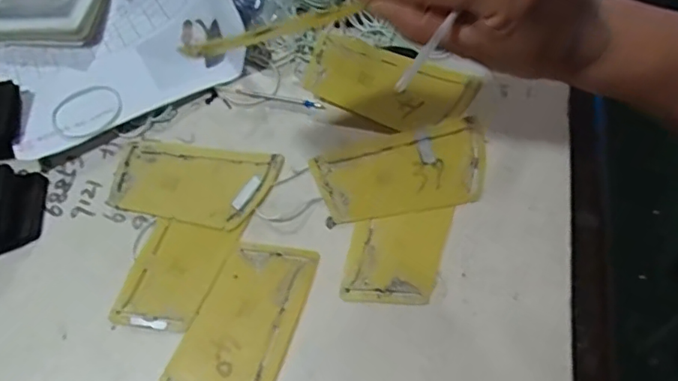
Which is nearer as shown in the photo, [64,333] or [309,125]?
[64,333]

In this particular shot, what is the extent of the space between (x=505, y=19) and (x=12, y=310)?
0.344 m

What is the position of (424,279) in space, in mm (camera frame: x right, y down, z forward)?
(53, 56, 344)

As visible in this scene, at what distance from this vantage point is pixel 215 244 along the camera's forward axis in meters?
0.365

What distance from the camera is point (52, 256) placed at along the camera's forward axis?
1.221 feet

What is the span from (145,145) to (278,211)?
118 mm

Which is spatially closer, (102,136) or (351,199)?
(351,199)

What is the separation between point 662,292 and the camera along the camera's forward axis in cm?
108.3

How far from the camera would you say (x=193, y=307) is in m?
0.346

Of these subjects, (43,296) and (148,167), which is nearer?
(43,296)

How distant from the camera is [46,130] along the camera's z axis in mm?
407

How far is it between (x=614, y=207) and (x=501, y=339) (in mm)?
943

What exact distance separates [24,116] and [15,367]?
187mm

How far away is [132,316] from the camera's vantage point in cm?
34.4

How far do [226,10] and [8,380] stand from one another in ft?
0.973

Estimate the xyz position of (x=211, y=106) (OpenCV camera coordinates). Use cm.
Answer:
(-9.8, -6.5, 42.5)

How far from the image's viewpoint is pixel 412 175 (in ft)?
1.242

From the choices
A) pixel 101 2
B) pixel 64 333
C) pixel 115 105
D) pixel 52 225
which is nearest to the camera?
pixel 64 333

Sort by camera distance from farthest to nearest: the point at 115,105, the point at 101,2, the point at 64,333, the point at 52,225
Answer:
the point at 101,2, the point at 115,105, the point at 52,225, the point at 64,333

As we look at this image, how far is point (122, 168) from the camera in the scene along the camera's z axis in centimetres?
39.8

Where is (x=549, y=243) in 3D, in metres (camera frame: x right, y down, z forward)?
(0.133, 0.033, 0.348)

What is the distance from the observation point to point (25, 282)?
0.364 m

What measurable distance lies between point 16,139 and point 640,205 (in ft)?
3.655
